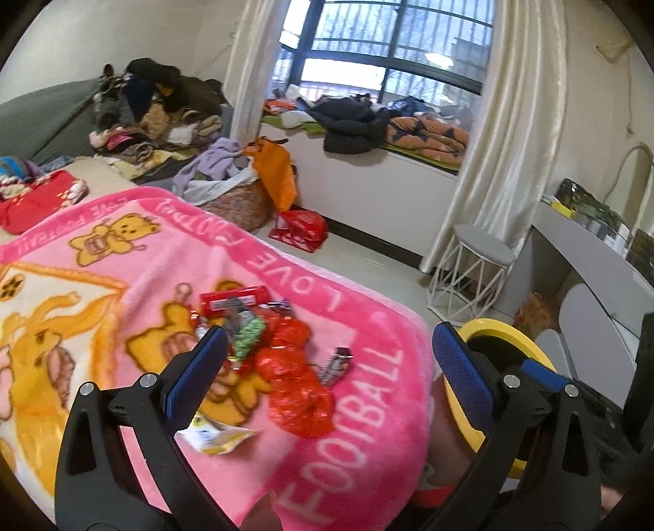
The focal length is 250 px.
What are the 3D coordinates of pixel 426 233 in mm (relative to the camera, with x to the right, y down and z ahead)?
(607, -165, 1443)

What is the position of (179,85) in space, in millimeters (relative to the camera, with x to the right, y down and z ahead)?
(-882, -1046, 1041)

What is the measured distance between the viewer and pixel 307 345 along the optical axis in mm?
297

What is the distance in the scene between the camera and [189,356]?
3.10 inches

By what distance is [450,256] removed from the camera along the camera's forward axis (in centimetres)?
117.6

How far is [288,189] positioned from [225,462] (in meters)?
1.508

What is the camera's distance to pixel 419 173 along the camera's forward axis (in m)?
1.317

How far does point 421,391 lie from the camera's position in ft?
0.868

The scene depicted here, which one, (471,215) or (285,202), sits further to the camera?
(285,202)

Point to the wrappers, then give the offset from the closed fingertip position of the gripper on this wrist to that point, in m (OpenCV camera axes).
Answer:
(286, 355), offset (-0.038, 0.056, 0.093)

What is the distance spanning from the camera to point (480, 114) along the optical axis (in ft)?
2.875

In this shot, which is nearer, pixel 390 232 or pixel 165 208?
pixel 165 208

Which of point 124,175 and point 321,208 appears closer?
point 124,175

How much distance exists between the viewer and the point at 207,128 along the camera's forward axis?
4.620ft

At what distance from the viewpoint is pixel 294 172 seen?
1675 mm

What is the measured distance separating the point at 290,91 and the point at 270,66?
40.3cm

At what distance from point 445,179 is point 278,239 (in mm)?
1050

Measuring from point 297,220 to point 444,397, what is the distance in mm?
1376
